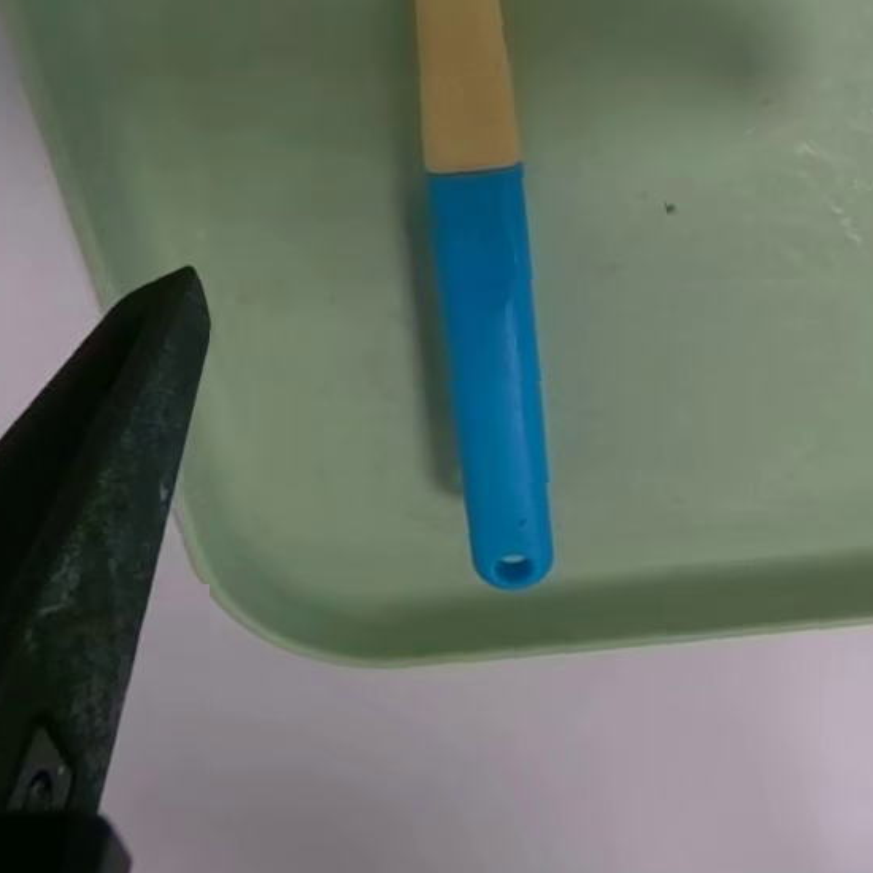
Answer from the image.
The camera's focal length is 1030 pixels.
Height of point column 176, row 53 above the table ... 0.00m
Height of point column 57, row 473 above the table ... 0.08m
